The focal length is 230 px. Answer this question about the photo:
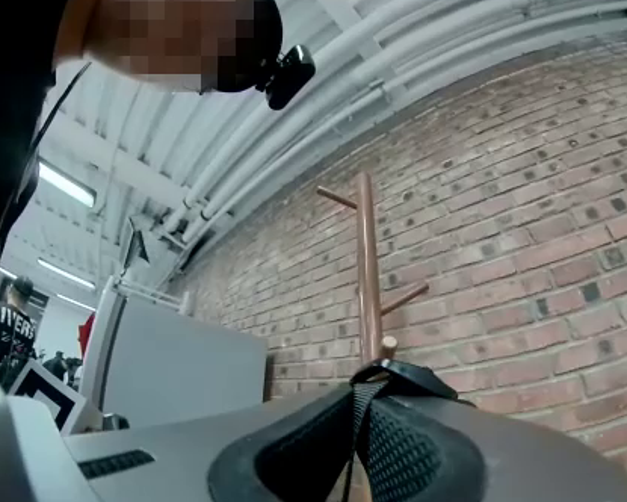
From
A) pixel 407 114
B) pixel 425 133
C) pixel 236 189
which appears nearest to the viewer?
pixel 425 133

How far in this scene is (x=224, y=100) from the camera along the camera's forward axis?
141.4 cm

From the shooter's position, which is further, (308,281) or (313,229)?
(313,229)

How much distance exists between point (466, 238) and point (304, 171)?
3.720ft

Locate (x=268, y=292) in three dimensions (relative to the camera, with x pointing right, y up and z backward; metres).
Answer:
(-0.218, -0.196, -1.081)

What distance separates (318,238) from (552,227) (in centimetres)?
82.6

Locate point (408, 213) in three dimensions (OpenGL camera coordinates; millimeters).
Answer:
(309, 126, -703)

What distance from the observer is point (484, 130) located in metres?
0.631

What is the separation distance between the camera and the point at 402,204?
74.2 cm

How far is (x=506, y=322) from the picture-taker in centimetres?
36.9

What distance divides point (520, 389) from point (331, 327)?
0.547 metres

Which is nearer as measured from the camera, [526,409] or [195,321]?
[526,409]

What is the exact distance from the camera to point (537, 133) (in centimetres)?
47.6

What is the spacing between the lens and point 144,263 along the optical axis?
1.829m

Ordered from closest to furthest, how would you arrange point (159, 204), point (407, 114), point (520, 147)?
point (520, 147), point (407, 114), point (159, 204)

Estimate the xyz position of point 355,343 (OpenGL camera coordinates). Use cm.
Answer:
(11.9, -27.1, -62.3)

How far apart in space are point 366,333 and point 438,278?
1.171ft

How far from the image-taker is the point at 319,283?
852 millimetres

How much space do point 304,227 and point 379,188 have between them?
0.415 meters

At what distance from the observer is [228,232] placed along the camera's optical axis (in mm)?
1989

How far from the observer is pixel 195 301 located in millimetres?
1863

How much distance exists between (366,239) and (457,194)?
0.446 m
